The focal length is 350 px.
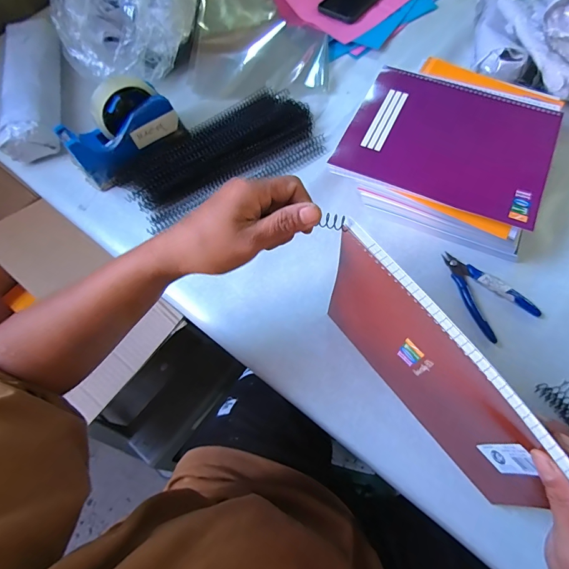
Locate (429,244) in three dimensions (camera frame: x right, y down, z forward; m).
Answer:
(0.192, -0.054, 0.451)

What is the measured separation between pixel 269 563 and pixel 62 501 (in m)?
0.154

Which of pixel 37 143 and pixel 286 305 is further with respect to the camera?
pixel 37 143

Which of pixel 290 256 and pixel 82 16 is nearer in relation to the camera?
pixel 290 256

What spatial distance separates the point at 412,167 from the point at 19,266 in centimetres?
72.5

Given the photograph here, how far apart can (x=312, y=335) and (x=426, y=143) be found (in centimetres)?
28.7

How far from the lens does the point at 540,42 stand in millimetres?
475

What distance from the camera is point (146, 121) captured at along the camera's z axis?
1.663 ft

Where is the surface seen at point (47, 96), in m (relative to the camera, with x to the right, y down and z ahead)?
(-0.386, -0.309, 0.584)

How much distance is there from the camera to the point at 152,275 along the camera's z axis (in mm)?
270

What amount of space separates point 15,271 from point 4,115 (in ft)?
0.971

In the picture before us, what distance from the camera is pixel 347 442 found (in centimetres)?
39.0

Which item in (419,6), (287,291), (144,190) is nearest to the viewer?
(287,291)

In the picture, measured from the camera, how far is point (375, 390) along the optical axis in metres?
0.396

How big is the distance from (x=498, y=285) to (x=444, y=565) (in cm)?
34.2

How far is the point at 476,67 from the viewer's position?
0.514 meters

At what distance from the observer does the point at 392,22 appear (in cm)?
61.5

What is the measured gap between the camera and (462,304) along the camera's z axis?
16.51 inches

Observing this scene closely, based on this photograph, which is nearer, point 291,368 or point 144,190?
point 291,368

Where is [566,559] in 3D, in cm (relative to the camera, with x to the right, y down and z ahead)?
(16.9, 16.3, 21.2)

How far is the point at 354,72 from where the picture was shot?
58.8cm

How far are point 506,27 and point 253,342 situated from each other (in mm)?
612

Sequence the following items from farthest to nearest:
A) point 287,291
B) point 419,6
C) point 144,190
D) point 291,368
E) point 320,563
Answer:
point 419,6
point 144,190
point 287,291
point 291,368
point 320,563
